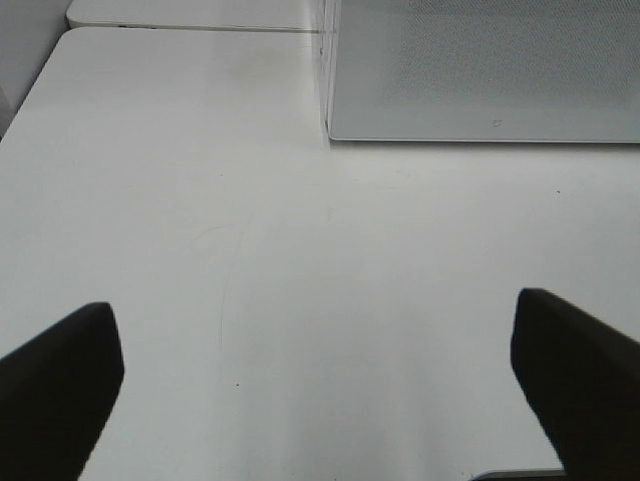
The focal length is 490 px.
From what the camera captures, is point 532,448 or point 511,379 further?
point 511,379

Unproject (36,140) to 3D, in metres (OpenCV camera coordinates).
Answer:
(-0.302, -0.107, 0.528)

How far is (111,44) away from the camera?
0.651 m

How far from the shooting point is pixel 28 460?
0.087m

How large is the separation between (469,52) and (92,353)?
17.17 inches

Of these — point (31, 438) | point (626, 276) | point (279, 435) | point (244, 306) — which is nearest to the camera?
point (31, 438)

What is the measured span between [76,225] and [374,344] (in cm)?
29.0

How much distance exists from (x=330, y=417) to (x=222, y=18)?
1.913 ft

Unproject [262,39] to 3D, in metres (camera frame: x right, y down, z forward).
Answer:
(-0.080, -0.277, 0.674)

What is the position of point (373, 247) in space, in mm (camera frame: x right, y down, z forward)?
(49, 6, 455)

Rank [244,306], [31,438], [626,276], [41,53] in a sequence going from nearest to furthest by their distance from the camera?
[31,438]
[244,306]
[626,276]
[41,53]

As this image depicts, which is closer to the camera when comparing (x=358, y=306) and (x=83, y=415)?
(x=83, y=415)

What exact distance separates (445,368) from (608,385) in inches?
12.13

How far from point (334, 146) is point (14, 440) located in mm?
482

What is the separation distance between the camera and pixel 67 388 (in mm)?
99

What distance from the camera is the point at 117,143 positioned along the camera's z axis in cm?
53.1

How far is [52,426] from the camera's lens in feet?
0.311

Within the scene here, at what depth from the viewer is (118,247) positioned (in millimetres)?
443

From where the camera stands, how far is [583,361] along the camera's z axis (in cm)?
9.6

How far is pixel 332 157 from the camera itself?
0.530 metres

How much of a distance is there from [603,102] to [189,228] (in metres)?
0.429

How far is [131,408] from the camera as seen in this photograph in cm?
35.5

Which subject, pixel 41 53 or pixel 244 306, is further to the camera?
pixel 41 53
